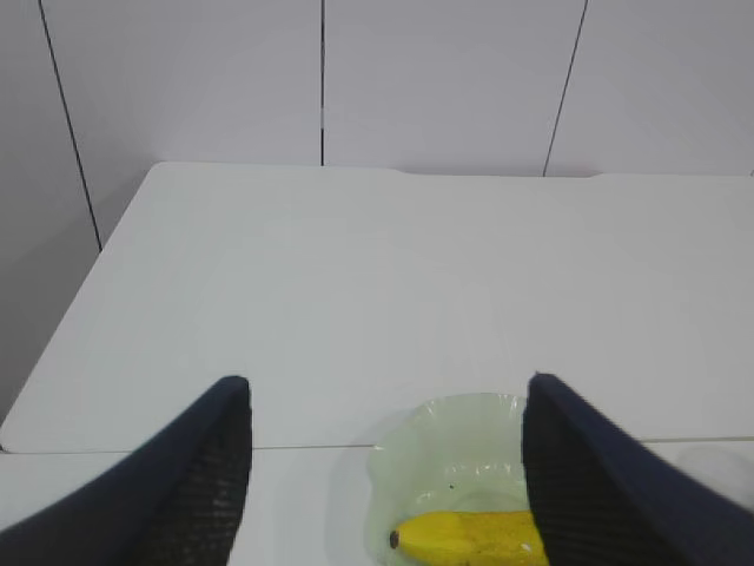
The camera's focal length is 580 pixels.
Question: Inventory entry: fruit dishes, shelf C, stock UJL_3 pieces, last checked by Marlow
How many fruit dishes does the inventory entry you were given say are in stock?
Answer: The entry gives the stock as UJL_3 pieces.

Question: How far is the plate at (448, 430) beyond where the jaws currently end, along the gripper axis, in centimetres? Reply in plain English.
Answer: The plate at (448, 430): 30.6cm.

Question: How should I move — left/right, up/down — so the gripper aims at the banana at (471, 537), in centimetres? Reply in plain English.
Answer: I'd say 6.3cm to the right and 25.6cm down.

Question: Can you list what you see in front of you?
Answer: A banana, a pale green plate, white panels, dark gripper fingers

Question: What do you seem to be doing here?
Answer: I seem to be either picking up a banana from a plate or having just put it there.

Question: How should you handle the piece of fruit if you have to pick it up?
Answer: Grip it gently around the middle so that it doesn't bruise.

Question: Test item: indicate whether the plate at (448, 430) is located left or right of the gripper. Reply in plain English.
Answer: Looks like right.

